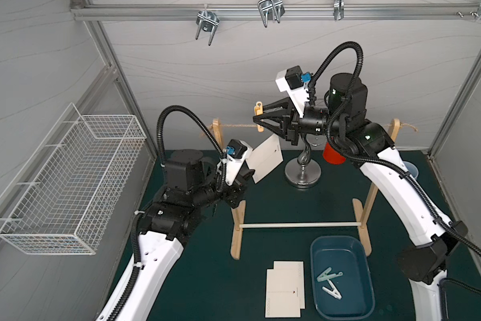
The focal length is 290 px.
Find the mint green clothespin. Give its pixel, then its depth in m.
(323, 277), 0.879 m
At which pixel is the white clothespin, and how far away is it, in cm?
(334, 292), 85.6 cm
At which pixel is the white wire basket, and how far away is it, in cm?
(70, 201), 69.0 cm
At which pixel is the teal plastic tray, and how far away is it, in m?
(346, 254), 0.941 m
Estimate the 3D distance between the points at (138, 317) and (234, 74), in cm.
79.1
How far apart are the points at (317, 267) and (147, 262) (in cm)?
58.4
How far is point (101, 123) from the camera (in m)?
0.78
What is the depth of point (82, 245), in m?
0.57
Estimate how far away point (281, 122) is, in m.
0.59
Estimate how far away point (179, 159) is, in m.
0.52
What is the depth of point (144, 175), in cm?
118.5
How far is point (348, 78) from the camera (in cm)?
54.8
